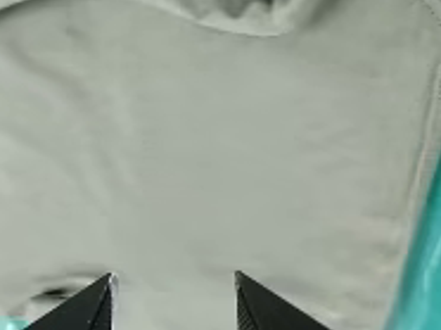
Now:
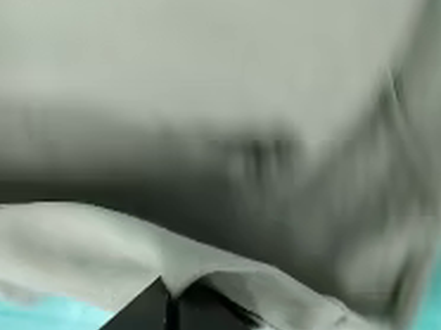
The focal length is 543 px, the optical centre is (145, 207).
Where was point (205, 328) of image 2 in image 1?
on the gripper
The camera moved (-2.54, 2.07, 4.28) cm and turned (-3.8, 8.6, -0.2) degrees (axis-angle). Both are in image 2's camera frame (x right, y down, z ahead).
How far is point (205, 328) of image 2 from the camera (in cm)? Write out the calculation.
In image 1: it moves with the camera, so can't triangulate
Estimated depth: about 12.6 cm
